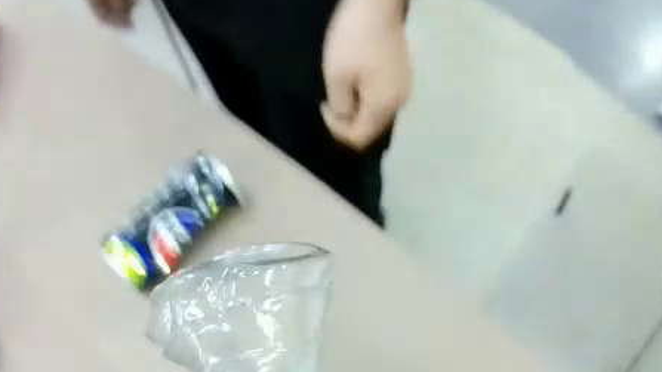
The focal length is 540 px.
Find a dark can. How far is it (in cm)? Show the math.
Location: (147, 249)
Edge pixels: (120, 274), (227, 169)
Span in pixels = √((227 − 120)² + (274 − 169)²) = 150 px
True span ≈ 11.0 cm
Distance from the camera = focal length × true span ÷ span in pixels = 540 × 11.0 ÷ 150 = 39.6 cm
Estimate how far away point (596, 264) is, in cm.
120.9
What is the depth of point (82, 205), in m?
0.460
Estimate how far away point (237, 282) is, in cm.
14.0
